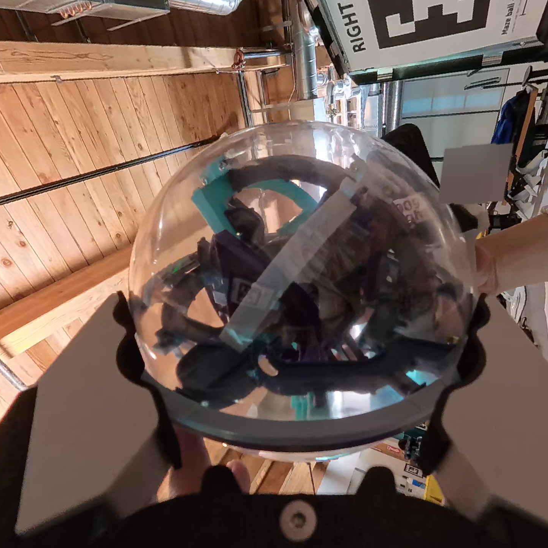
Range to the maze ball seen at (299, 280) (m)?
0.104
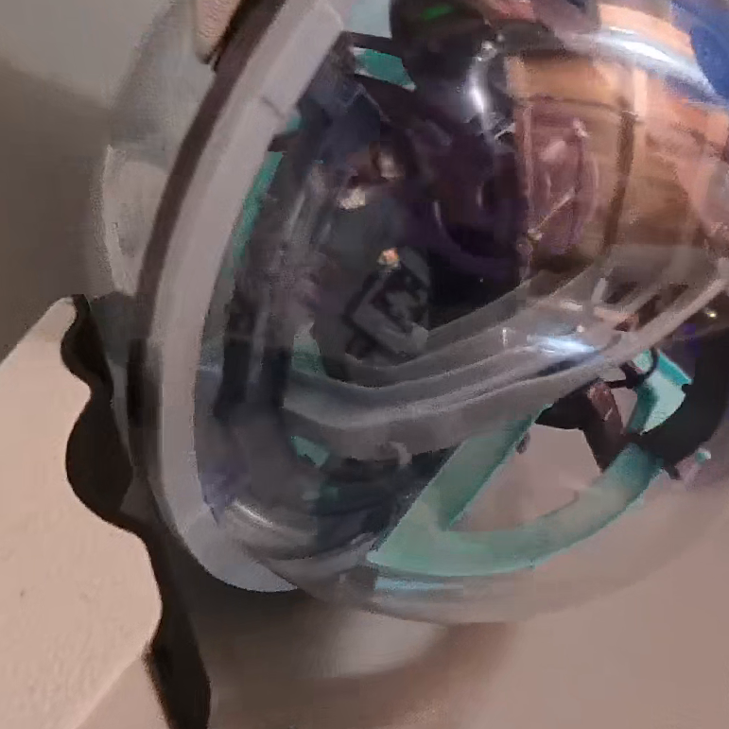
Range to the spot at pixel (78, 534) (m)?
0.084
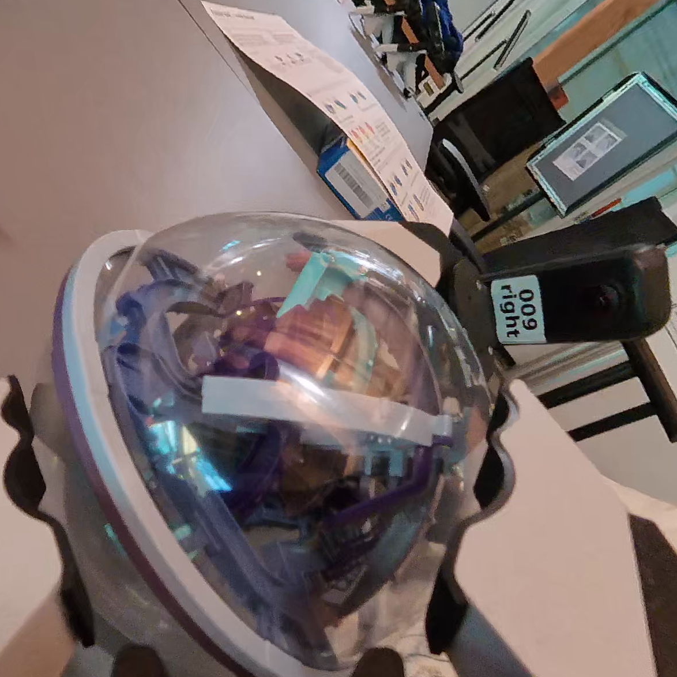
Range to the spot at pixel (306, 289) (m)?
0.138
